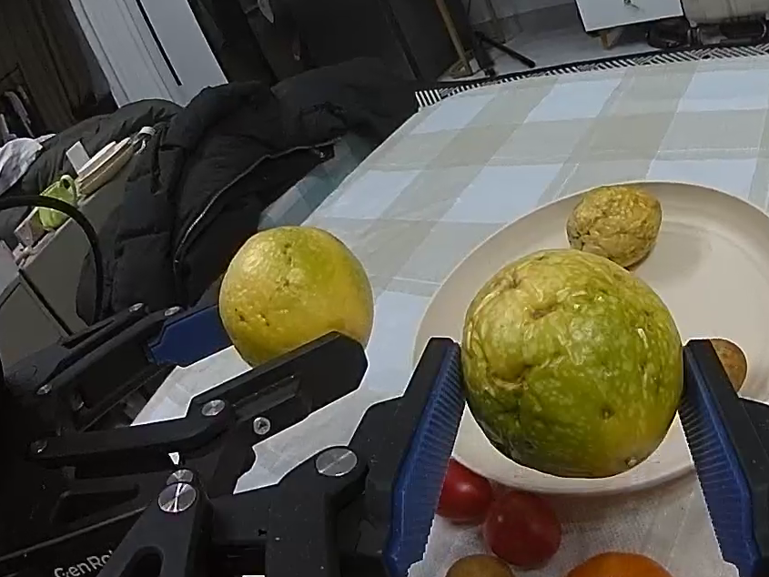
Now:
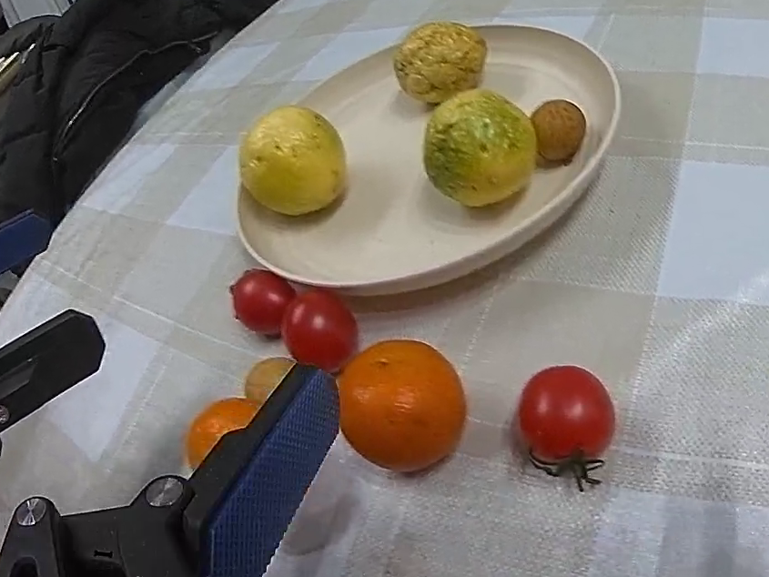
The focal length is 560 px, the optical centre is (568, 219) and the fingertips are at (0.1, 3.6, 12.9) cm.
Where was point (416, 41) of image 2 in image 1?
[592, 209]
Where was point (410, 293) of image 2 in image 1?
[613, 492]
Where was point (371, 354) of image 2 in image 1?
[593, 570]
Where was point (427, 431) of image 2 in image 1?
out of view
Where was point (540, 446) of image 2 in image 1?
out of view
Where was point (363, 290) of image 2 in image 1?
[567, 491]
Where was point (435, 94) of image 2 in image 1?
[612, 261]
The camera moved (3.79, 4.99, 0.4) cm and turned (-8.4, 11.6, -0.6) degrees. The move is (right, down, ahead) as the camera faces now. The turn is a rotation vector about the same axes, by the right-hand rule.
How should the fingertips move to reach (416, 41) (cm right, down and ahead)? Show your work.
In image 1: (592, 209)
Lens distortion: too large to triangulate
Estimated depth ~ 30.6 cm
Right of the camera ~ -8.9 cm
Down from the camera ~ -10.4 cm
Offset = (right, down, depth) - fingertips = (-8.9, -10.4, 30.6) - (0.1, 3.6, 12.9) = (-9.0, -14.0, 17.7) cm
Between the fingers? no
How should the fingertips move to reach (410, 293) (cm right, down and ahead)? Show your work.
In image 1: (613, 492)
Lens distortion: too large to triangulate
Estimated depth ~ 23.9 cm
Right of the camera ~ -7.0 cm
Down from the camera ~ 3.3 cm
Offset = (right, down, depth) - fingertips = (-7.0, 3.3, 23.9) - (0.1, 3.6, 12.9) = (-7.1, -0.3, 11.0) cm
Between the fingers? no
